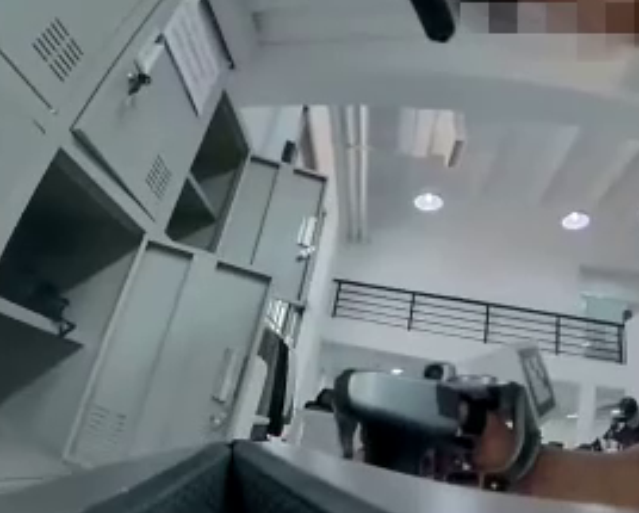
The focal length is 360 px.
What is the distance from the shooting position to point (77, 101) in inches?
15.90

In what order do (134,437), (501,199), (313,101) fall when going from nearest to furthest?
(134,437), (313,101), (501,199)

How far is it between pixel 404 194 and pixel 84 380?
19.048ft

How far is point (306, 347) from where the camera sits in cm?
560.1

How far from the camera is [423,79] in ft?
5.449

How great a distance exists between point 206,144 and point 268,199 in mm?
252

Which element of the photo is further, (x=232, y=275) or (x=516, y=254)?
(x=516, y=254)

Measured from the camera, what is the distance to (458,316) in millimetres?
6089

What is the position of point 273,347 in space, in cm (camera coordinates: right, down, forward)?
(-32.4, 65.9, 254.5)

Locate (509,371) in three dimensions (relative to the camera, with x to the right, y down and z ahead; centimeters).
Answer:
(13.8, 7.9, 24.8)

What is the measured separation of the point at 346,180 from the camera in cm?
558.7

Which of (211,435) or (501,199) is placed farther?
(501,199)

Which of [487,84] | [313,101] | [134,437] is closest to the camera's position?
[134,437]

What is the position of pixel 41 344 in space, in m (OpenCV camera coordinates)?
(-0.519, 0.167, 0.536)

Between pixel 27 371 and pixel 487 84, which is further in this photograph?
pixel 487 84

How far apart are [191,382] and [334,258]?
19.635ft

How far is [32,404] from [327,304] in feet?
19.106

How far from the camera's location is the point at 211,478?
0.288ft

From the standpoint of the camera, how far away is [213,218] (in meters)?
0.988

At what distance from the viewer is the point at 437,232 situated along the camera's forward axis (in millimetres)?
6308

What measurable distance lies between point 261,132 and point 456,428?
240.8 centimetres

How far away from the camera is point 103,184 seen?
479 millimetres

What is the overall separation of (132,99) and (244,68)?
1.507 m
